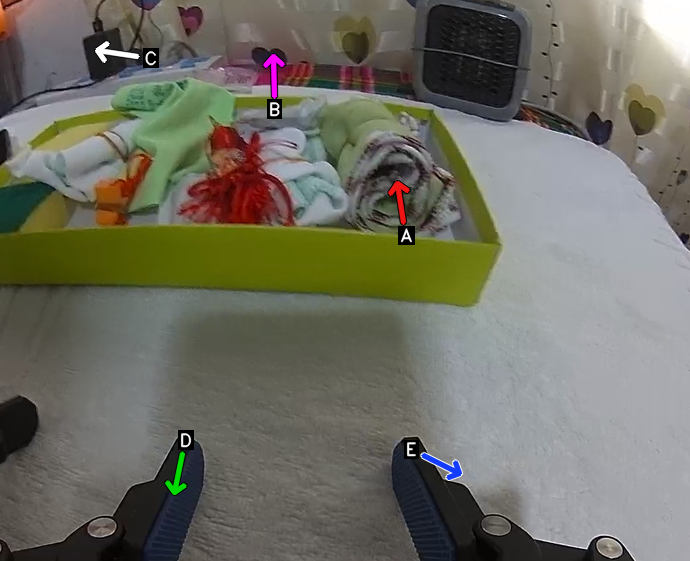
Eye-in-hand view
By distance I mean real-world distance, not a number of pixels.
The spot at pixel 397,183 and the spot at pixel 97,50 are 47.1 cm apart.
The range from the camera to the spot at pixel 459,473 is 11.7 cm.
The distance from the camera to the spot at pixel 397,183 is 17.0 cm.
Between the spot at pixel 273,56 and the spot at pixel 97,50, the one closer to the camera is the spot at pixel 97,50.
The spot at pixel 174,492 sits 8.0 cm from the camera.
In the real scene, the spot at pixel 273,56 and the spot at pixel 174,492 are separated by 55.1 cm, point to point.
